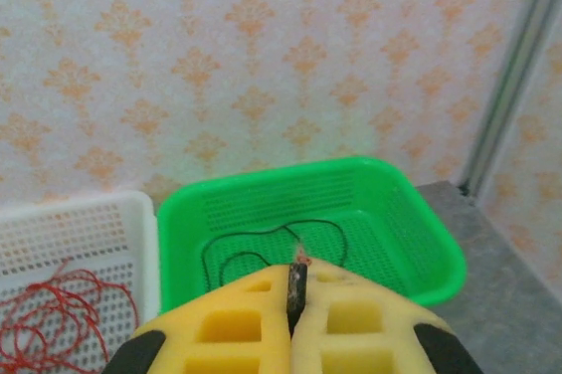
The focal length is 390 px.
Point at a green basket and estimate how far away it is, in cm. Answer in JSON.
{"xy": [354, 210], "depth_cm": 67.1}
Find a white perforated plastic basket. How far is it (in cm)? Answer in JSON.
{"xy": [104, 232], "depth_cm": 56.4}
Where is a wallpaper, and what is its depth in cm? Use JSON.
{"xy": [553, 192], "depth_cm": 60.6}
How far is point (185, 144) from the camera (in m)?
0.548
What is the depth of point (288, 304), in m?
0.070
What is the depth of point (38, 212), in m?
0.525
